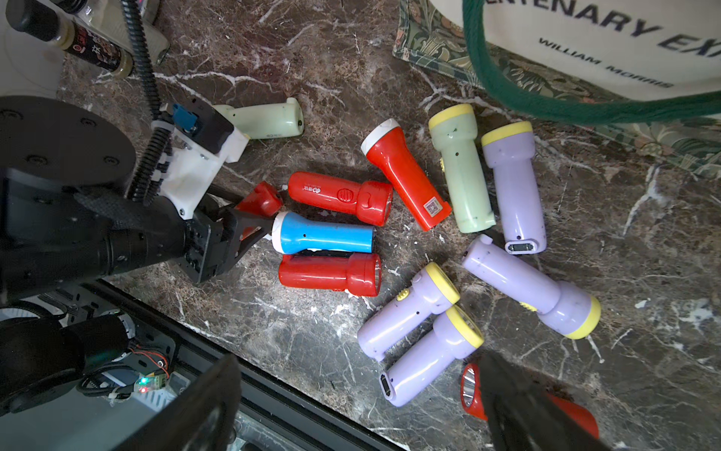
Q: Is the lilac flashlight at <432, 295> further left than the gripper is? True or false?
A: false
Q: Please find the distance between the red flashlight at <324, 191> and the gripper's fingertips. No need to be exact.
A: ~21 cm
Q: how far forward must the claw go to be level with the lilac flashlight at <432, 295>
No need to be exact.
A: ~14 cm
